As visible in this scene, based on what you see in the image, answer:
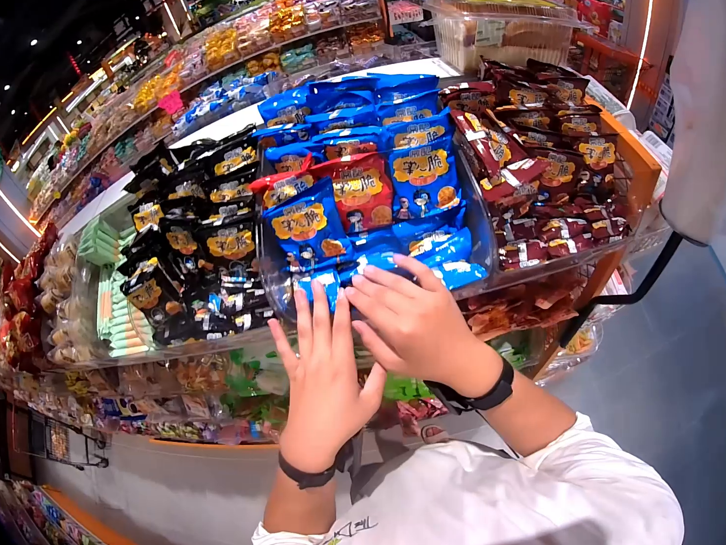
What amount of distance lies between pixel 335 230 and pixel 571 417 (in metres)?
0.388

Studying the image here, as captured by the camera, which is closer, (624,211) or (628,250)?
(624,211)

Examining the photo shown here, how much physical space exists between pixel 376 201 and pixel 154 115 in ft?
9.284

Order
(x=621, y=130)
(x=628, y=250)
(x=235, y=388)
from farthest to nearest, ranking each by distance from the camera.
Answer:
(x=235, y=388) → (x=628, y=250) → (x=621, y=130)

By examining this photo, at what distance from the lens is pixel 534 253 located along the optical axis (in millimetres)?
328

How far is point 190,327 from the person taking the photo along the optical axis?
385mm

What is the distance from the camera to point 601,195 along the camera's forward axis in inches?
12.82

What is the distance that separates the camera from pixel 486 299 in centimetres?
51.3

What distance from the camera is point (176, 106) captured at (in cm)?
177.7

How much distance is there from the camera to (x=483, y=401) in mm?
285

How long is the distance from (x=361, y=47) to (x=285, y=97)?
1.900 metres

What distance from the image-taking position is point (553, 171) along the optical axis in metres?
0.310

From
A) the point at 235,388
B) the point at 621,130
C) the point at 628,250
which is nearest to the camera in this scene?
the point at 621,130

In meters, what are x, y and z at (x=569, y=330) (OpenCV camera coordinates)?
(0.468, 0.135, 0.563)

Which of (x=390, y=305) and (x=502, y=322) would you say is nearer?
(x=390, y=305)

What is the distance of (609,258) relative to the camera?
1.301ft

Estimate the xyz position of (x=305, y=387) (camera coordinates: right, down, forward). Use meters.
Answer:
(-0.061, 0.119, 0.293)

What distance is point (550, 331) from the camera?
729 mm

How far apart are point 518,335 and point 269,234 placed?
0.726 meters

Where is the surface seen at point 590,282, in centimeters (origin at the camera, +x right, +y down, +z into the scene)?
(44.9, 2.0, 47.5)

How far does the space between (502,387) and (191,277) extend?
440 millimetres

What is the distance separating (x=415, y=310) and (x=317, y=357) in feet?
0.373
